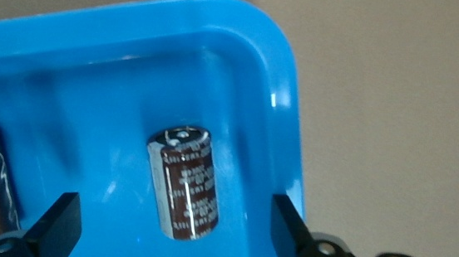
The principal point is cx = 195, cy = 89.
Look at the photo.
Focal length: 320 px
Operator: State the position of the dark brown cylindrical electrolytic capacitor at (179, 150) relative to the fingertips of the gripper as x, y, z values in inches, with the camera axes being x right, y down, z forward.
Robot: (0.1, -1.4, -1.1)
